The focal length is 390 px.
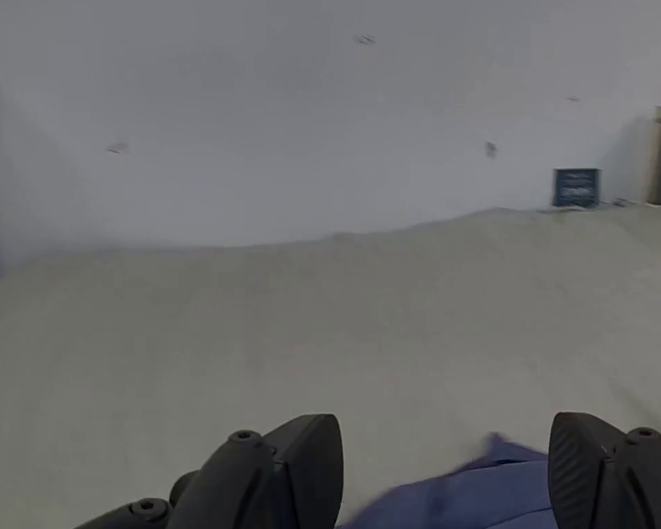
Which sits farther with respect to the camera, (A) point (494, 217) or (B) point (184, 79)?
(A) point (494, 217)

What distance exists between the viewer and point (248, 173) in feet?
3.121

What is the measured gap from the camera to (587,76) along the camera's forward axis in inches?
34.53

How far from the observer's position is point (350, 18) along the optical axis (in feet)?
2.679

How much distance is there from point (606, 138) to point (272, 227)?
1.040 meters

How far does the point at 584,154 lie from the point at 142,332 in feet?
4.002

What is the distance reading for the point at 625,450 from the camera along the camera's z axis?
6.4cm

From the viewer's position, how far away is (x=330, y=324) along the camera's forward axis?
57.9 centimetres

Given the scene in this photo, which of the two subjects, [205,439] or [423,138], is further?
[423,138]

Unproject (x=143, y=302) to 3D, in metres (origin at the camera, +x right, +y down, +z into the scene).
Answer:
(-0.356, 0.072, 0.699)

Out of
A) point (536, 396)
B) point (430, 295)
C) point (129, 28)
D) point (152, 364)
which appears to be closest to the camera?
point (536, 396)

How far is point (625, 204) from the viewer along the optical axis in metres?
0.942

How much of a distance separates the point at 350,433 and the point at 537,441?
0.192m

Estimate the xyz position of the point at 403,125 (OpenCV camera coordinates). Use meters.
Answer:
(0.171, -0.348, 0.927)

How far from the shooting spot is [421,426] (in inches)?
14.97

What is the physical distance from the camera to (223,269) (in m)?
0.808

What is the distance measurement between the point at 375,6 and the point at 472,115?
379mm

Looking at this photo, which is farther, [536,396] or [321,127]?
[321,127]

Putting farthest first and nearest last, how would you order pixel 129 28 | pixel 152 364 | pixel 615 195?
pixel 615 195, pixel 129 28, pixel 152 364

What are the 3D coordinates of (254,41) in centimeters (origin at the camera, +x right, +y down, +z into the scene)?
(-20.8, -51.0, 82.9)

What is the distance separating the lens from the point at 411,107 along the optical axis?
35.85 inches

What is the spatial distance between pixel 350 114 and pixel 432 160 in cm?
24.7

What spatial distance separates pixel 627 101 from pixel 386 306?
41.61 inches
